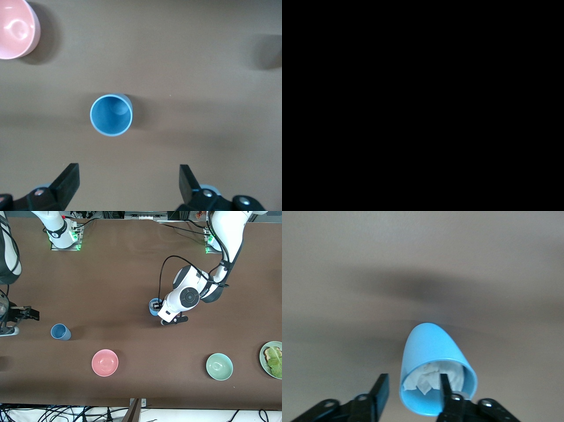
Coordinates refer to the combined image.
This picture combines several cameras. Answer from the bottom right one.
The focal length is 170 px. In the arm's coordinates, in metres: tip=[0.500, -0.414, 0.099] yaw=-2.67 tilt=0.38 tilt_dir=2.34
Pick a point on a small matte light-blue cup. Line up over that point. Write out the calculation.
Small matte light-blue cup: pixel (433, 359)
Spot straight below the gripper: (410, 346)
Offset right in the picture ≈ 0.019 m
Offset up in the picture ≈ 0.025 m, ignoring height (the point only appears below the landing spot because of the viewpoint)
Picture right, in the arm's axes = (cos(yaw), sin(yaw)) = (cos(-2.67), sin(-2.67)) = (-0.891, -0.454)
Picture up, in the arm's axes = (-sin(yaw), cos(yaw)) = (0.454, -0.891)
Move = offset right × picture right + offset up × picture up = 0.019 × (-0.891, -0.454) + 0.025 × (0.454, -0.891) = (-0.006, -0.031) m
Target = tip + move = (0.500, -0.414) + (-0.006, -0.031) = (0.494, -0.445) m
Length of the move = √((-0.006)² + (-0.031)²) = 0.032 m
Lined up before moving (within 0.02 m)? 0.032 ≥ 0.02, so no
